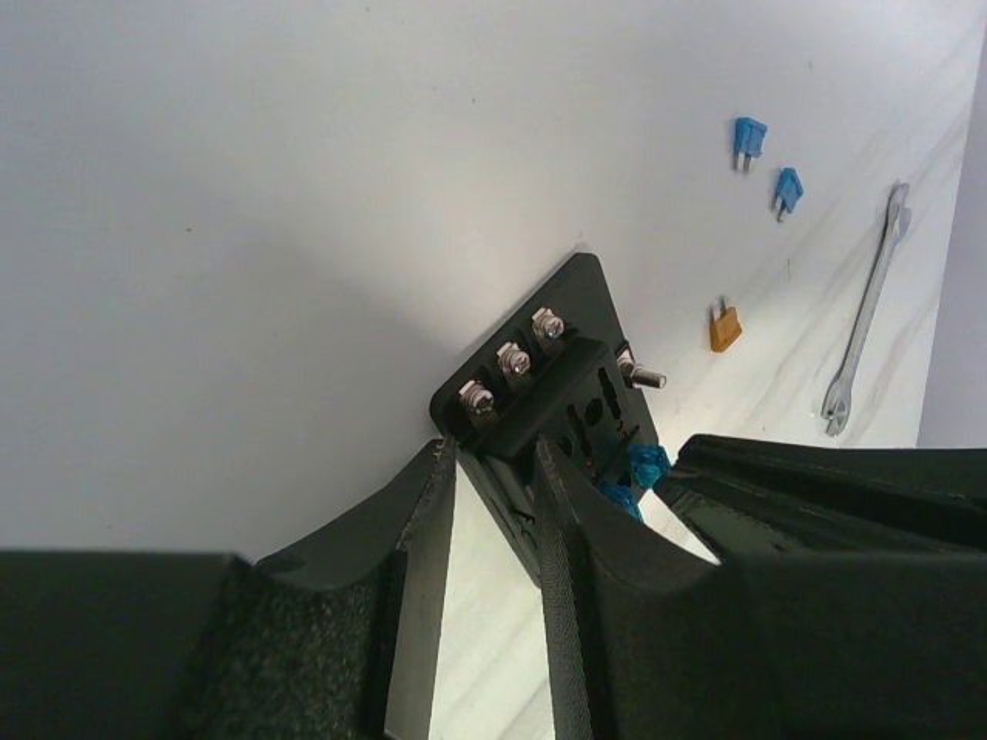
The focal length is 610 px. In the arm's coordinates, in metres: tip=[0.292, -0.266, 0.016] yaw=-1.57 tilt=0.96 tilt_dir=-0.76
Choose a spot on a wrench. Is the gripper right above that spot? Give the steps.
Wrench: pixel (899, 216)
Going straight down, the gripper lands at: (467, 445)
Error right in the image ≈ 0.379 m
Error up in the image ≈ 0.059 m
Image right, in the arm's axes = (cos(yaw), sin(yaw)) = (cos(-1.57), sin(-1.57)) = (0.001, -1.000)
Image up, in the arm's axes = (-sin(yaw), cos(yaw)) = (1.000, 0.001)
Move = error right · image right + error up · image up = 0.379 · (0.001, -1.000) + 0.059 · (1.000, 0.001) = (0.059, -0.379) m
Goal = tip + move = (0.292, -0.266) + (0.059, -0.379) = (0.351, -0.645) m
Distance to move = √(0.059² + (-0.379)²) = 0.384 m
Lined up (within 0.02 m)? 0.384 ≥ 0.02, so no
